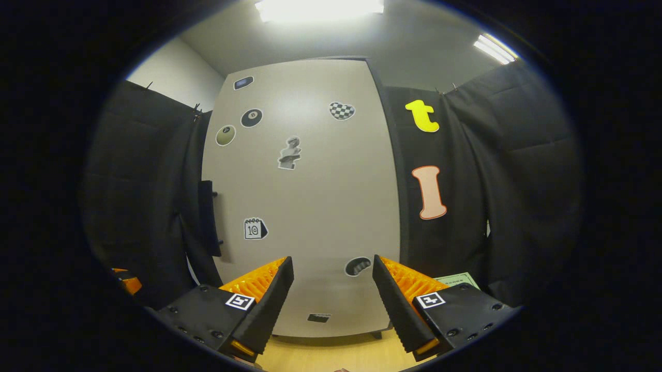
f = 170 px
Operator: In this image, which is closer: the cabinet door at (305,206) or point (441,87)? Answer in a sentence.
Robot: That's the cabinet door at (305,206).
Operator: How much distance lies between point (413,213) and the cabinet door at (305,206), point to point, in m? Tell me briefly.
Robot: About 0.623 meters apart.
Operator: At what distance from the camera does point (456,154) appear, in m? Answer in a sentence.
Robot: I'd say 0.667 meters.
Operator: Please give distance of point (456,154) from point (220,217). (Unit: m) Tell me briefly.
Robot: Estimated: 0.993 meters.
